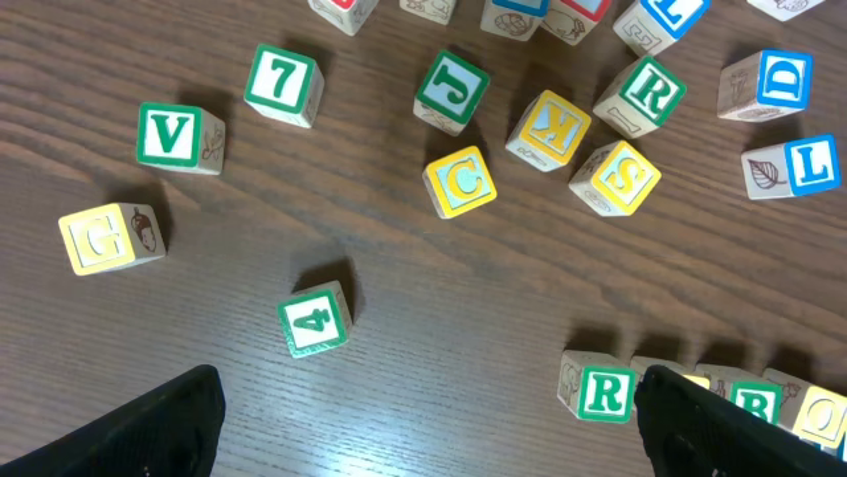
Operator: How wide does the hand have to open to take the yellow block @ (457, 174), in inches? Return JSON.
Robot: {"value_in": 1.2}
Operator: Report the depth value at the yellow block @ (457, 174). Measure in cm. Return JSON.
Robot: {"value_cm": 22.3}
